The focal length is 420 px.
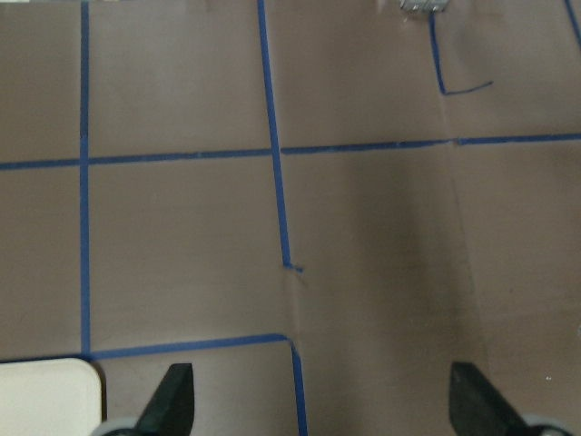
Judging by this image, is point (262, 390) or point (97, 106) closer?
point (262, 390)

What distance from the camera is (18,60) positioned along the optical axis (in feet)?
1.749

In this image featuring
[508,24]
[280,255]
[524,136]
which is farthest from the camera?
[508,24]

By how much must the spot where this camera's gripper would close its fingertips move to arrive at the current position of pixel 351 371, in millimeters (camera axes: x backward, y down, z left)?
(-331, 120, -56)

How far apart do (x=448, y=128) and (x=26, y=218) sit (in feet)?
1.787

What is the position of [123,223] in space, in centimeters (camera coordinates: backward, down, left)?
(-50.8, 0.5, 20.5)

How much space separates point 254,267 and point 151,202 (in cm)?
15.0

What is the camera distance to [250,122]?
1.790 feet

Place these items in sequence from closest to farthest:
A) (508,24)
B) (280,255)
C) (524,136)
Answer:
1. (280,255)
2. (524,136)
3. (508,24)

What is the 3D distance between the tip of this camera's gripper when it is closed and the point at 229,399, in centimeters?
35.1

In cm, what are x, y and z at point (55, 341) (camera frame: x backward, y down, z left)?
(-46.7, 13.5, 26.3)

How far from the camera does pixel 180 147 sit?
53.1 cm

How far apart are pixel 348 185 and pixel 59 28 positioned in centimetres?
43.0

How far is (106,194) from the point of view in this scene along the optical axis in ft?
1.682

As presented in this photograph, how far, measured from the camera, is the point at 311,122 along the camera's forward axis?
1.815 feet

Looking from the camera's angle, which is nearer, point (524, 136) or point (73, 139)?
point (73, 139)

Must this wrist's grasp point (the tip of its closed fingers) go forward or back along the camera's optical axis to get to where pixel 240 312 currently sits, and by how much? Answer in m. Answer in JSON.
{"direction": "forward", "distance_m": 0.335}

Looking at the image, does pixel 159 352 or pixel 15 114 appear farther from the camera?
pixel 15 114

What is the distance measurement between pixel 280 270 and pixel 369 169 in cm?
17.6

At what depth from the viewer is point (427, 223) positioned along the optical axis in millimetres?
543

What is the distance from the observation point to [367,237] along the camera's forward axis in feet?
1.744

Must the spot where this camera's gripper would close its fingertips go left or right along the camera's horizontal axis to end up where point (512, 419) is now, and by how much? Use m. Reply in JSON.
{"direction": "right", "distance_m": 0.046}

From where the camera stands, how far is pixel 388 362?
498mm

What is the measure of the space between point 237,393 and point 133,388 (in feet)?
0.372

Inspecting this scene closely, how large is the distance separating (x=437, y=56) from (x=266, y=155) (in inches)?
11.27

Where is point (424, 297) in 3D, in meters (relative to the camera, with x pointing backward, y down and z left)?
(-0.521, 0.096, -0.163)

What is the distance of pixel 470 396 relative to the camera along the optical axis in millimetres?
131
